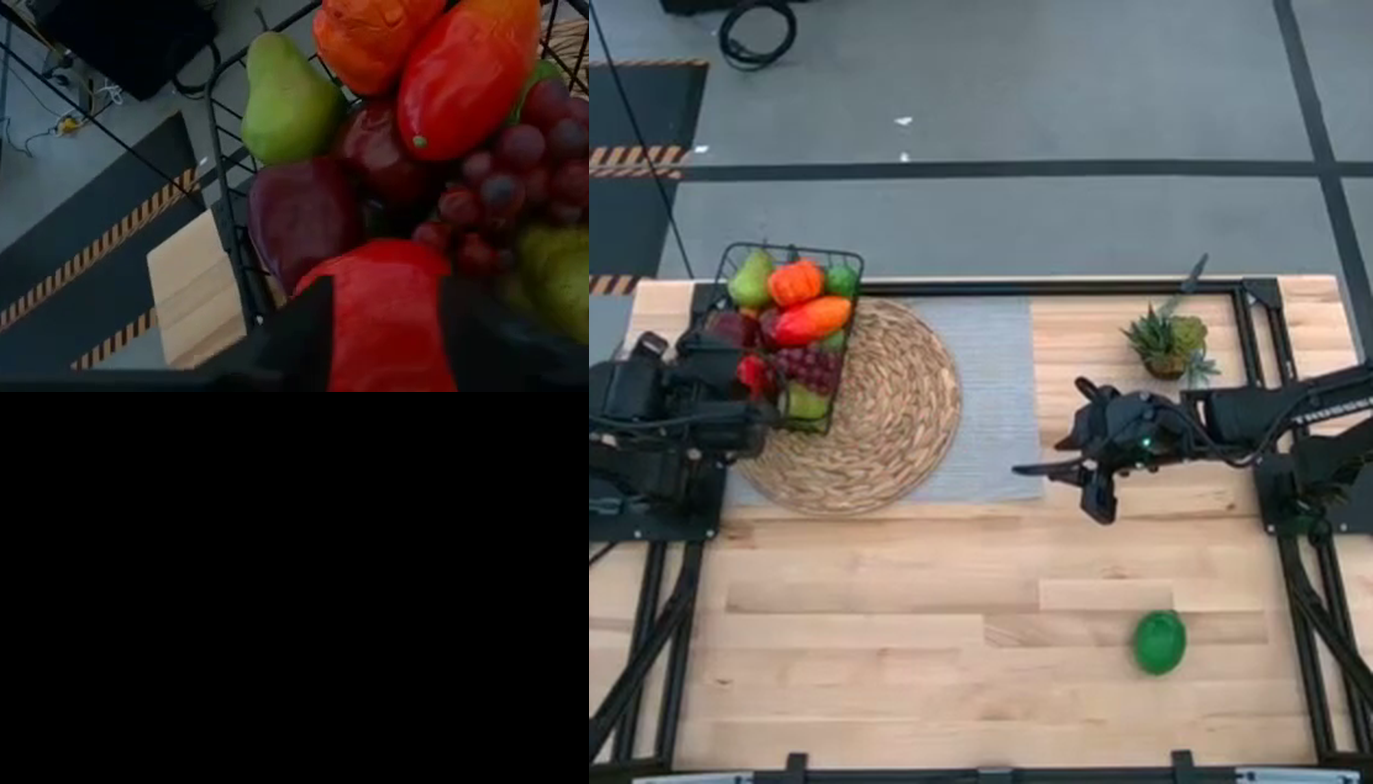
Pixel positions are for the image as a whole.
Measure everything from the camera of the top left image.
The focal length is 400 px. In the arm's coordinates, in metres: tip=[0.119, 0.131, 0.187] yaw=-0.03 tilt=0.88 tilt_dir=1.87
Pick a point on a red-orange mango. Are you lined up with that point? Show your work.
Red-orange mango: at (463, 67)
Where the gripper would land if it went straight down: (475, 374)
Gap right in the picture ≈ 0.029 m (measured parallel to the ground, though from here the point appears left of the landing spot)
Gap up in the picture ≈ 0.109 m
Picture right, in the arm's axes = (cos(yaw), sin(yaw)) = (cos(-0.03), sin(-0.03)) = (1.000, -0.030)
Picture up, in the arm's axes = (-sin(yaw), cos(yaw)) = (0.030, 1.000)
Move = gap right · picture right + gap up · picture up = 0.029 · (1.000, -0.030) + 0.109 · (0.030, 1.000) = (0.032, 0.108) m
Goal = tip + move = (0.119, 0.131) + (0.032, 0.108) = (0.151, 0.239) m
Length of the move = √(0.032² + 0.108²) = 0.113 m
Lined up (within 0.02 m)? 0.113 ≥ 0.02, so no
